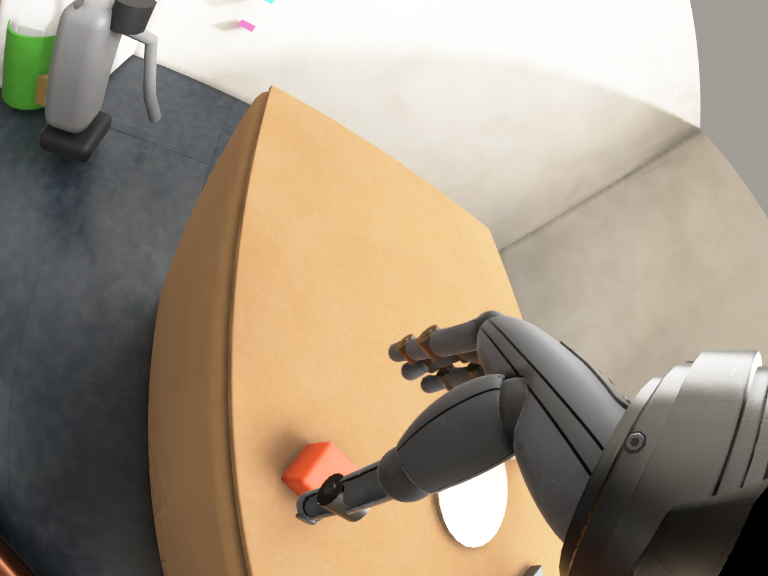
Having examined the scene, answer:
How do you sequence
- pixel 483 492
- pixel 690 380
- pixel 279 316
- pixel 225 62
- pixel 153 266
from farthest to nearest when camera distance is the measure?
1. pixel 225 62
2. pixel 153 266
3. pixel 483 492
4. pixel 279 316
5. pixel 690 380

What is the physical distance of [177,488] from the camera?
0.248 m

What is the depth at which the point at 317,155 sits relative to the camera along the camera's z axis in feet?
1.215

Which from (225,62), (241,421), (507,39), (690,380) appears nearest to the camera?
(690,380)

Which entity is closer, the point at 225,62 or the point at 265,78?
the point at 225,62

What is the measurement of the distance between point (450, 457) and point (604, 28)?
7.460ft

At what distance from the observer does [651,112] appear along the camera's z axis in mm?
1627

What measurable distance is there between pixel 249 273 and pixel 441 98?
180.0cm

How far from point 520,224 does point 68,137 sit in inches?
126.61

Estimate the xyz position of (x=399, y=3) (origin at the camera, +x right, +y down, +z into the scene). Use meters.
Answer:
(0.072, -1.330, 1.076)

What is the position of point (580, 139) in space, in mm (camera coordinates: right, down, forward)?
(1488, -1124, 1921)

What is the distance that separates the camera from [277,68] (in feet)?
4.231

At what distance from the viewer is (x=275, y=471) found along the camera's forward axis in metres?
0.175

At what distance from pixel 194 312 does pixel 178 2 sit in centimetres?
161.0

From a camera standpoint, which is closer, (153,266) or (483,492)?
(483,492)

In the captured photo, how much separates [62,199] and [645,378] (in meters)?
3.473

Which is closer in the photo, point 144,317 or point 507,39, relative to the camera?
point 144,317

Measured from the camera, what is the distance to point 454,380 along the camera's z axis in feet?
0.551

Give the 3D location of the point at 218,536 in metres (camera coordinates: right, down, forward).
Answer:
(-0.108, 0.162, 0.144)

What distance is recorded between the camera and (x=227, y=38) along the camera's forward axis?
1068mm

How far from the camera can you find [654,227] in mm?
2038

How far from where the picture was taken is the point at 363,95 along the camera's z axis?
1.532 meters

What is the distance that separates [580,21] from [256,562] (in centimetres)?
225.7
